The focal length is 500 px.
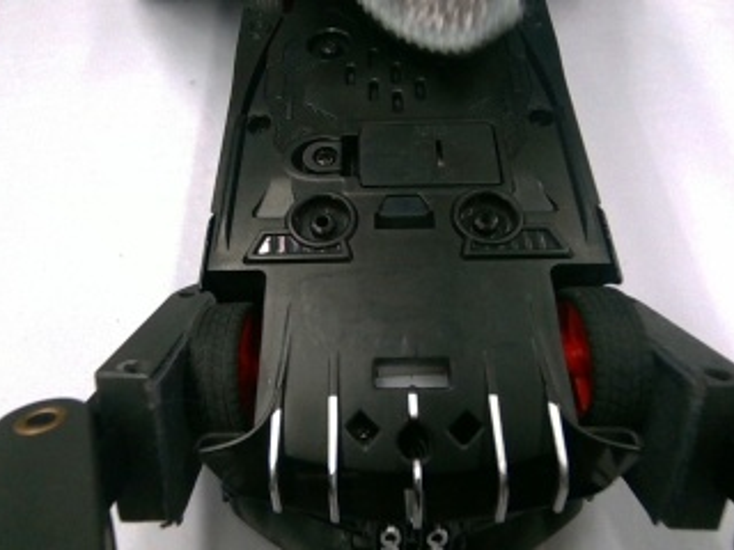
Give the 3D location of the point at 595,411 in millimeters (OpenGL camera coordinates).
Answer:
(30, -18, -68)

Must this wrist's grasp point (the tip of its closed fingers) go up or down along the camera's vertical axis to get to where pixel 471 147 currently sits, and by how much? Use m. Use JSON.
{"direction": "up", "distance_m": 0.028}

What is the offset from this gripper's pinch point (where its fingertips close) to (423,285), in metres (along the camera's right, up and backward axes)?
(0.004, 0.005, 0.041)

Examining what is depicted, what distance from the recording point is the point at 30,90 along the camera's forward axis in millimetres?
143

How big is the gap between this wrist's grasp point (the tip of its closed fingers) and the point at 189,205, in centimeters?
5.7

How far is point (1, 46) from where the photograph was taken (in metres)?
0.15

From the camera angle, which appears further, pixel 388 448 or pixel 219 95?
pixel 219 95

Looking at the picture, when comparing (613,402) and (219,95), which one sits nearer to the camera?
(613,402)

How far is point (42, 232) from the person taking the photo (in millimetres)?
122

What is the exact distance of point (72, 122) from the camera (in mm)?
138

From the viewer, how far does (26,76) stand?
146 millimetres

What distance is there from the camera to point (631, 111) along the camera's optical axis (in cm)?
14.1

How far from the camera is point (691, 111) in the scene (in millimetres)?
142

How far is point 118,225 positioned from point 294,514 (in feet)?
0.29

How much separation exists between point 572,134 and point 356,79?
0.04 meters

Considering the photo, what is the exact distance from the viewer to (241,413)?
0.221 ft

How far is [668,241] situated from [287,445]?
10.7 cm

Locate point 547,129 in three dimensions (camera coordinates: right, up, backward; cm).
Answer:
(3.1, 2.5, -8.8)

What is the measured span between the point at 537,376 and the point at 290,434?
3.3cm

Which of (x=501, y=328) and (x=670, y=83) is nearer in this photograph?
(x=501, y=328)

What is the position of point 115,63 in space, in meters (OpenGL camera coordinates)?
(-0.077, 0.065, -0.149)

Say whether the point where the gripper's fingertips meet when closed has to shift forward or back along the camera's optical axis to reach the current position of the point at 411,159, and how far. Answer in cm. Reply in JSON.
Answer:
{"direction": "back", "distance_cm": 3.0}

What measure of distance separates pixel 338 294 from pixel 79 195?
3.67 inches

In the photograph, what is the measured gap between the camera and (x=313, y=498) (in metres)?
0.06

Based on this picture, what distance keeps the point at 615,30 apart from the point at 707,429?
13.9cm

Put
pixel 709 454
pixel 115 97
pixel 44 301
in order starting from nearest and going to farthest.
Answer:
pixel 709 454
pixel 44 301
pixel 115 97

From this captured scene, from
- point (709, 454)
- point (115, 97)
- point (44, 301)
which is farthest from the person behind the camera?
point (115, 97)
